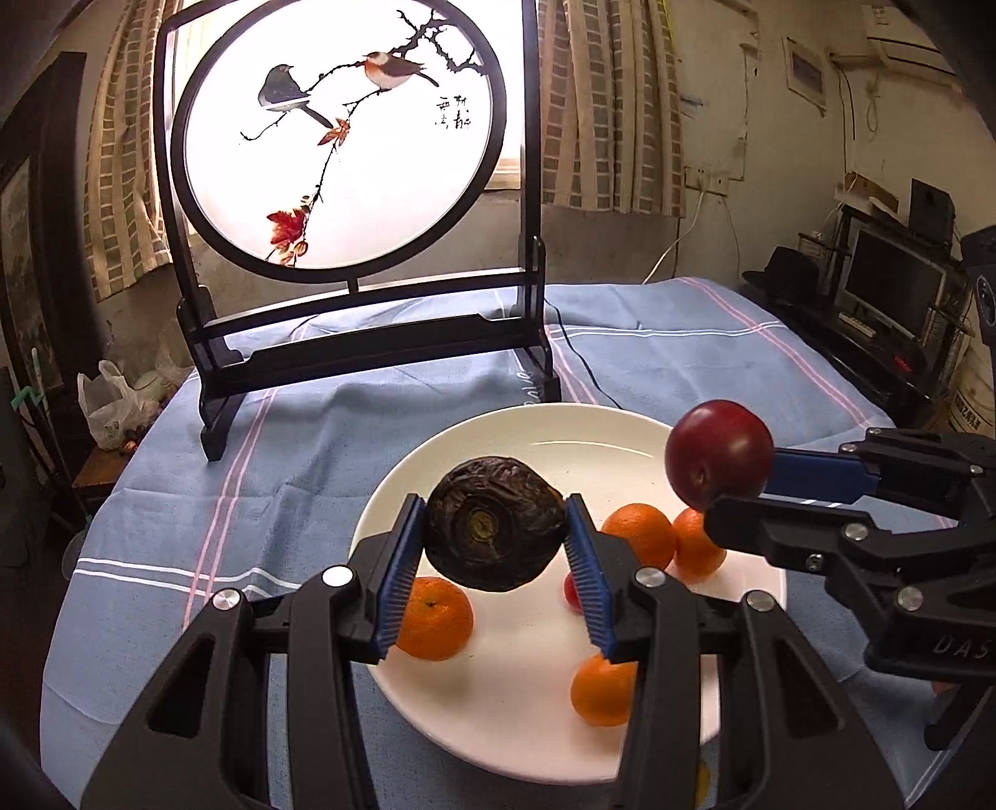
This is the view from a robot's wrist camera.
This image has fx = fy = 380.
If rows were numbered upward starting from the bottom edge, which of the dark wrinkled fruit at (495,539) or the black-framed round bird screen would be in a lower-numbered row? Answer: The dark wrinkled fruit.
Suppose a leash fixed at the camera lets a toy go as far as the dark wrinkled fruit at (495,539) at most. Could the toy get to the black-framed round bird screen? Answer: No.
